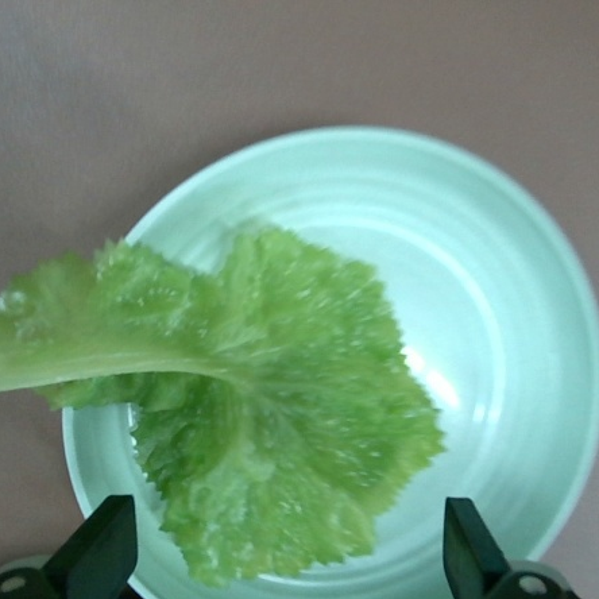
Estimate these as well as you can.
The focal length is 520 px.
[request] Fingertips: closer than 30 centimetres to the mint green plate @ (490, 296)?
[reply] yes
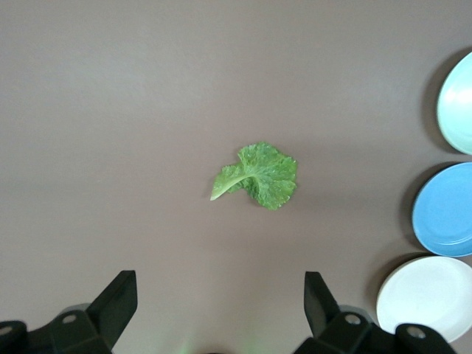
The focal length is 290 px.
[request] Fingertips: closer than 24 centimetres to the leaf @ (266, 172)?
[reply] no
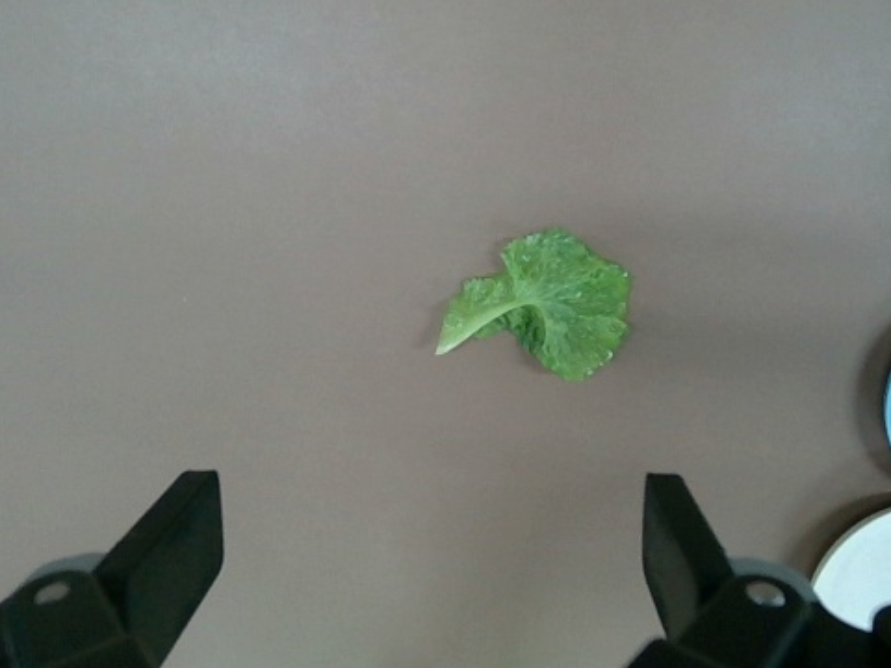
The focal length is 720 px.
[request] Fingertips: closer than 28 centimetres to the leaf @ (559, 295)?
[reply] no
